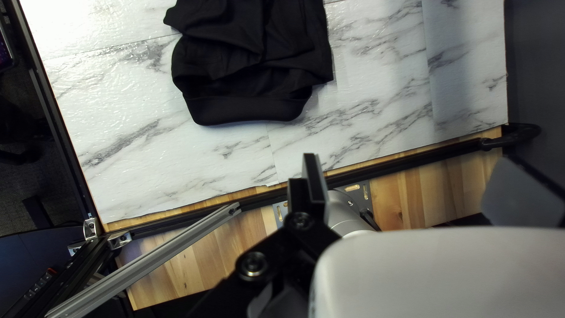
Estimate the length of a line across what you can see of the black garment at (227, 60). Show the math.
Actual size ≈ 25.1 cm
Opposite edges: (172, 63), (330, 55)
Size in the image = √((330 − 172)² + (63 − 55)²) = 158 px
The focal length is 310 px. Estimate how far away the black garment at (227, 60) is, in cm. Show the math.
Depth = focal length × actual size / size in the image = 310 × 25.1 / 158 = 49.2 cm
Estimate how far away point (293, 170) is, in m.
0.555
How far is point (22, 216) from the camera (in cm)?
128.4
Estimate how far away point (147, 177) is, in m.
0.517
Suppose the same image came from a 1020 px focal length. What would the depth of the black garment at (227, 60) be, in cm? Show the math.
Depth = focal length × actual size / size in the image = 1020 × 25.1 / 158 = 162.0 cm
